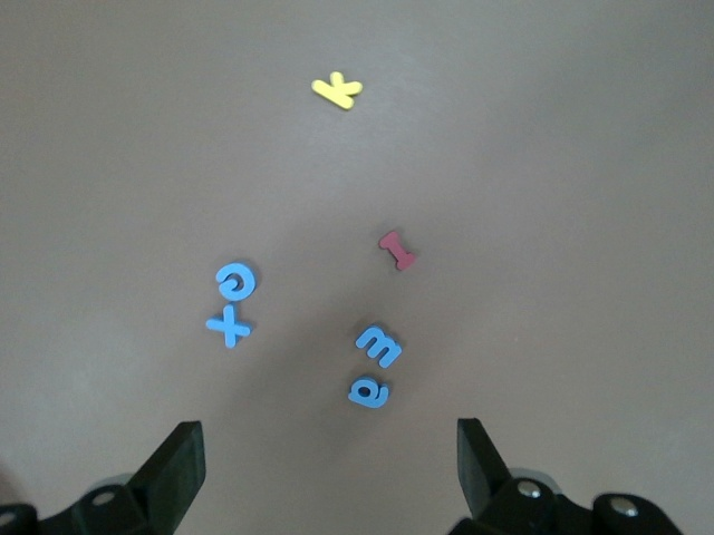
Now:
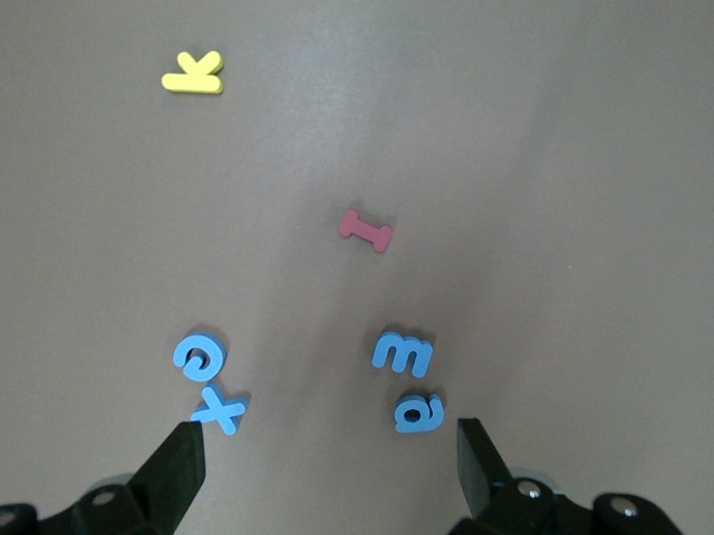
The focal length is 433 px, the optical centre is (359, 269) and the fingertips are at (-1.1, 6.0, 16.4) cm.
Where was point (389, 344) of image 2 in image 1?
[373, 334]
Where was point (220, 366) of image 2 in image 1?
[247, 294]
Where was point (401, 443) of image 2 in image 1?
[347, 408]
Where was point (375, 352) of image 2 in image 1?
[361, 336]
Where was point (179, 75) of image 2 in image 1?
[326, 84]
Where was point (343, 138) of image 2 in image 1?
[415, 180]
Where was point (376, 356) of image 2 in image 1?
[360, 339]
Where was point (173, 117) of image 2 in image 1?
[306, 110]
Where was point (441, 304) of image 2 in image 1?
[421, 323]
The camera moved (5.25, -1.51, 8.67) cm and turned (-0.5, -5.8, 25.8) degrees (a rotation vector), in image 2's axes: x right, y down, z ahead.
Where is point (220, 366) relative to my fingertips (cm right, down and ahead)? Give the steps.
In image 1: (247, 294)
Lens distortion: small
Corrected for the turn = (247, 294) rotated by (0.5, 5.8, -25.8) degrees = (312, 326)
Shift in x = 312 - 220 = 92 px
Pixels from centre = 312 - 359 = -47 px
Depth = (focal length * move right - pixels from centre * move ahead) / shift = (433 * 5.25 - (-47) * 8.67) / 92 = (2273.25 - (-407.49)) / 92 = 2680.74 / 92 = 29.1 cm
Right of the camera = (x - centre x) * depth / focal length = (220 - 359) * 29.1 / 433 = -9.3 cm
Down from the camera = (y - centre y) * depth / focal length = (366 - 269) * 29.1 / 433 = 6.5 cm
Offset = (right, down, depth) - fingertips = (-9.3, 6.5, 29.1) - (-1.1, 6.0, 16.4) = (-8.2, 0.5, 12.7) cm
Between the fingers? no
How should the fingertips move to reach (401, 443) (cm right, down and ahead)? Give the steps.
In image 1: (347, 408)
Lens distortion: small
Corrected for the turn = (347, 408) rotated by (0.5, 5.8, -25.8) degrees = (451, 387)
Shift in y = 387 - 443 = -56 px
Pixels from centre = 387 - 269 = 118 px
Depth = (focal length * move down - pixels from centre * move ahead) / shift = (433 * (-1.51) - 118 * 8.67) / (-56) = (-653.83 - 1023.06) / (-56) = -1676.89 / (-56) = 29.9 cm
Right of the camera = (x - centre x) * depth / focal length = (401 - 359) * 29.9 / 433 = 2.9 cm
Down from the camera = (y - centre y) * depth / focal length = (443 - 269) * 29.9 / 433 = 12.0 cm
Offset = (right, down, depth) - fingertips = (2.9, 12.0, 29.9) - (-1.1, 6.0, 16.4) = (4.0, 6.0, 13.5) cm
Between the fingers? no
